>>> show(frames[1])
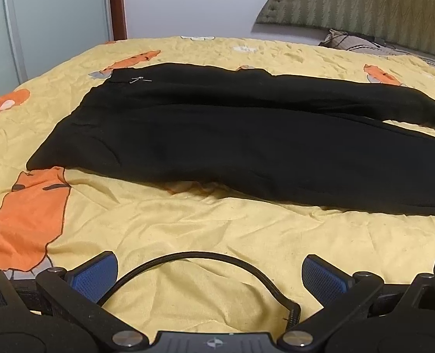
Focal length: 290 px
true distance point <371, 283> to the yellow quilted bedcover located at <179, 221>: 15.5 centimetres
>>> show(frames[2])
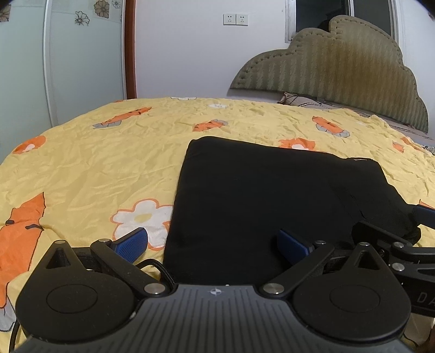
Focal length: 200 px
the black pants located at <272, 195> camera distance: 18.3 centimetres
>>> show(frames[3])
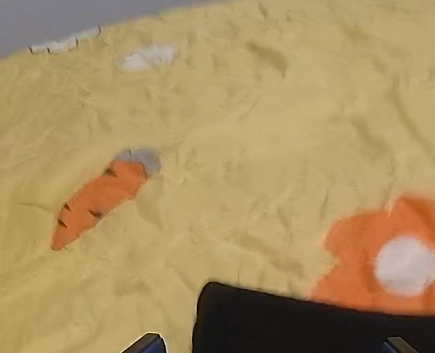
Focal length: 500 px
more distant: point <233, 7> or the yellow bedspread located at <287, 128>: Point <233, 7>
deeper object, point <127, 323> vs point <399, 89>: Point <399, 89>
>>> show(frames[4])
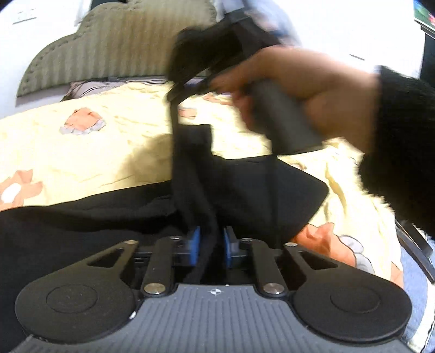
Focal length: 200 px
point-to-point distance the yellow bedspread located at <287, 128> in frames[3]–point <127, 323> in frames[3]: 16.9 centimetres
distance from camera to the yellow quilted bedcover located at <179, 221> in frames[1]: 21.6 centimetres
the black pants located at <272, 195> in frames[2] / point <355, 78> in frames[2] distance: 157.9 centimetres
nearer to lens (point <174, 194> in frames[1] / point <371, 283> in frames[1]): Point <371, 283> in frames[1]
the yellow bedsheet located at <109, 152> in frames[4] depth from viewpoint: 25.8 centimetres
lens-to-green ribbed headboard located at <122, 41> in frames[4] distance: 95.9 centimetres
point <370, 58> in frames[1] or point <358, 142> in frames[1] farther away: Point <370, 58> in frames[1]
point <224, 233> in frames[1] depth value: 20.8 centimetres
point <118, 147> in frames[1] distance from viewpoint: 28.2 centimetres
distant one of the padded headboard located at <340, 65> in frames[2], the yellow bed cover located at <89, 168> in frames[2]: The padded headboard
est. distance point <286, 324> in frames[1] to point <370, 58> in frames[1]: 82.5 centimetres
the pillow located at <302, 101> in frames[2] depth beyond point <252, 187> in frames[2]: 86.9 centimetres
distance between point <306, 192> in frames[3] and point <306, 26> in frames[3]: 25.9 centimetres
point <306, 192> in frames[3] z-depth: 26.9 centimetres
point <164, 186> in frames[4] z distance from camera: 20.2 centimetres
